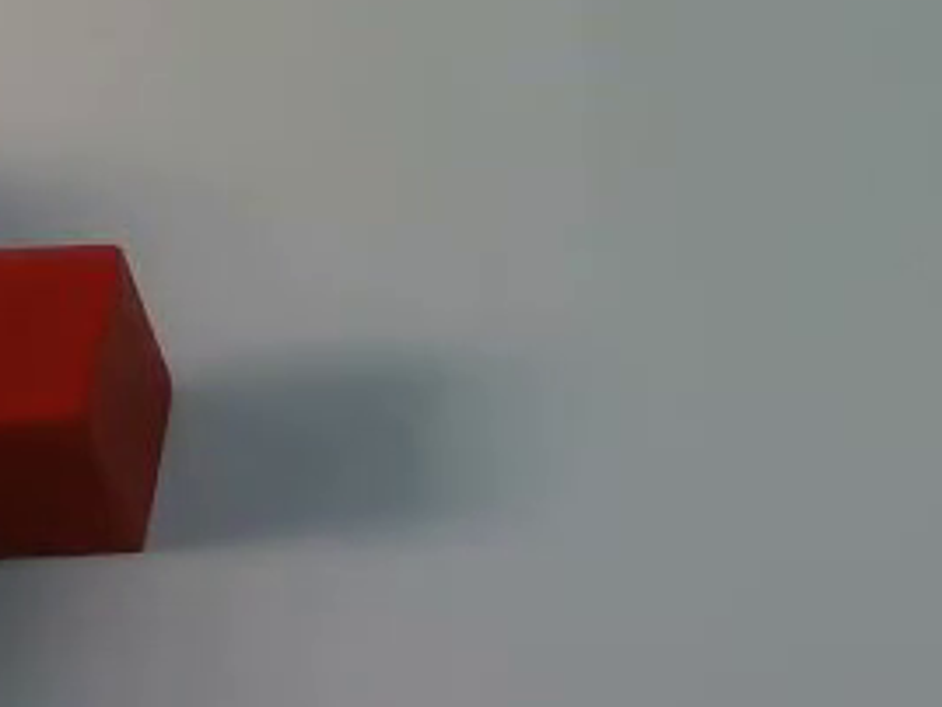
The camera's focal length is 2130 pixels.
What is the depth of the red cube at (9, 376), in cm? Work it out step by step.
Actual size ≈ 6.8 cm
Opposite edges: (4, 249), (16, 553)
Size in the image = √((16 − 4)² + (553 − 249)²) = 304 px
Depth = focal length × actual size ÷ size in the image = 2130 × 6.8 ÷ 304 = 47.6 cm
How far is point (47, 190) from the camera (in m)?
0.559
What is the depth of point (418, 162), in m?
0.561
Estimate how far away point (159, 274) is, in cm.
53.8
